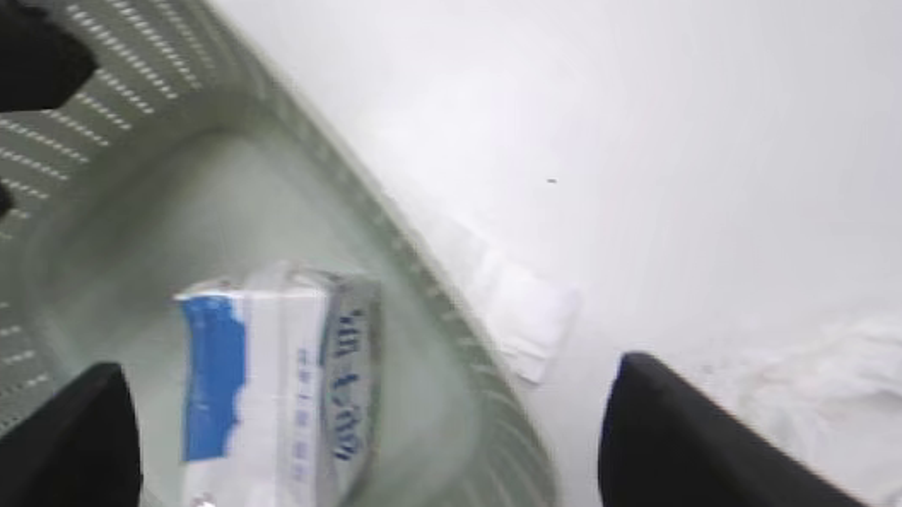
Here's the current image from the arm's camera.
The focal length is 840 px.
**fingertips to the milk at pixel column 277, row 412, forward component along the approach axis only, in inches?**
4.3 in

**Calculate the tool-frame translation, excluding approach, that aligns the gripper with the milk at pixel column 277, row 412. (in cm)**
left 2.8 cm, then down 7.4 cm

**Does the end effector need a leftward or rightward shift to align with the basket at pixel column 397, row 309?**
right

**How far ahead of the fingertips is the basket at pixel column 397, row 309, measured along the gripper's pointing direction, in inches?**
7.9 in

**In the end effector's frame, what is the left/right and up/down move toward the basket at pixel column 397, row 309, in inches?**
right 0.5 in, then down 3.5 in

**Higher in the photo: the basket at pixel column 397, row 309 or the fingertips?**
the basket at pixel column 397, row 309

